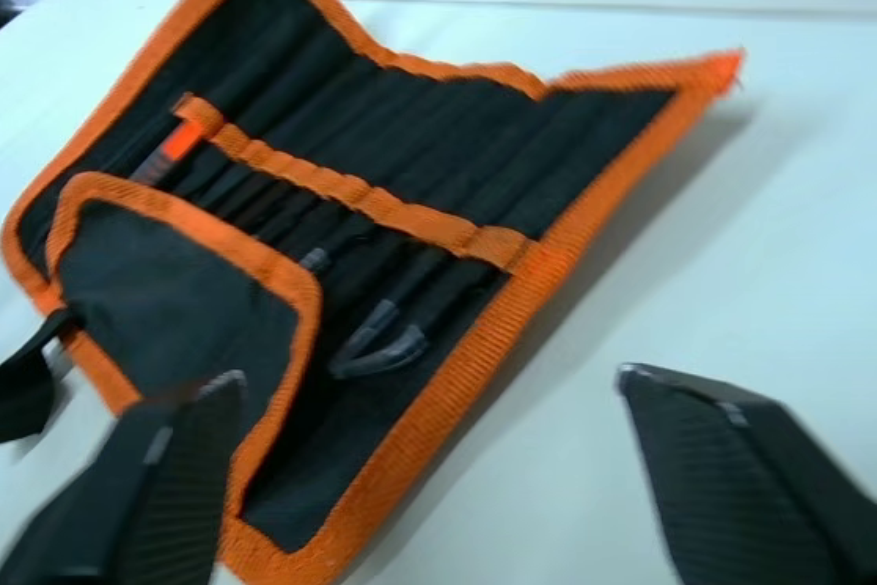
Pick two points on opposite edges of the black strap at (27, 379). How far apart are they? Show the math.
Physical size ~ 4.9 cm
Edge pixels: (0, 442), (57, 310)
Size in pixels = sqrt((57 - 0)**2 + (442 - 310)**2) = 144 px
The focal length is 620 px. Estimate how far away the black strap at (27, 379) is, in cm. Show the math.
Distance from the camera = focal length * physical size / size in pixels = 620 * 4.9 / 144 = 21.1 cm
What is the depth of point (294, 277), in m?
0.16
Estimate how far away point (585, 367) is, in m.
0.13
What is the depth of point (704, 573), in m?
0.08
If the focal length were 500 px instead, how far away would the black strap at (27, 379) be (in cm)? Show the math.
Distance from the camera = focal length * physical size / size in pixels = 500 * 4.9 / 144 = 17.0 cm
